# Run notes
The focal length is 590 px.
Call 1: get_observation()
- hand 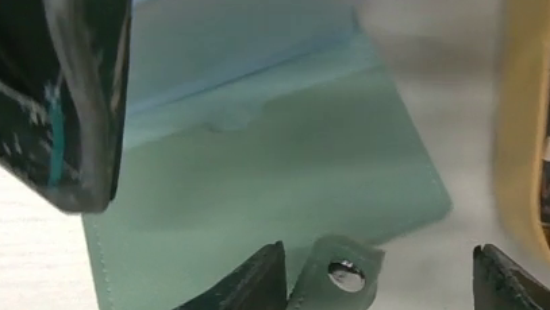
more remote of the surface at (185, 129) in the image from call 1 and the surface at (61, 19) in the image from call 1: the surface at (185, 129) in the image from call 1
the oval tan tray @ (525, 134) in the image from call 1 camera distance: 17.7 cm
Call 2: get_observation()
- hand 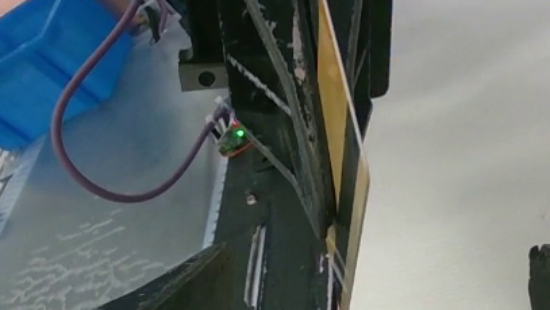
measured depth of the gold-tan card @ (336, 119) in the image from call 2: 16.0 cm
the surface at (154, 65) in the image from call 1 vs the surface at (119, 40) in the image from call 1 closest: the surface at (119, 40) in the image from call 1
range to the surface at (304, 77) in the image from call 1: 20.1 cm
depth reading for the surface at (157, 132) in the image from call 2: 68.1 cm
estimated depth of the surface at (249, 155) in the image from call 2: 54.1 cm
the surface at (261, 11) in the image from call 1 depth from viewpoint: 17.2 cm
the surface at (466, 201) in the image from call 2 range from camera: 36.7 cm
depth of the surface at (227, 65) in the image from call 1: 19.1 cm
